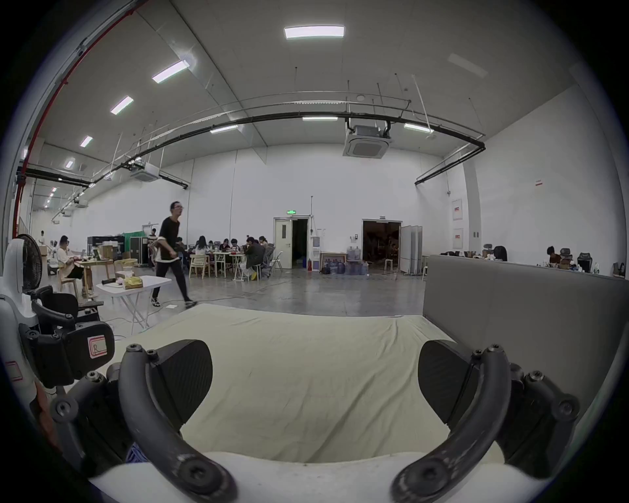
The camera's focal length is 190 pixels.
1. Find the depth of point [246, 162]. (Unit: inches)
282.9 in.
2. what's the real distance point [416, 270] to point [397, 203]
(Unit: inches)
110.1 in.
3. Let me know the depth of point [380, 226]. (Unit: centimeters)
735.1 cm.
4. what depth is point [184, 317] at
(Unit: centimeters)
115.1 cm.
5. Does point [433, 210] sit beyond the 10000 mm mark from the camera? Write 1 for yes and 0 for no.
0
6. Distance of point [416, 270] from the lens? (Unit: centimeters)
601.9 cm.
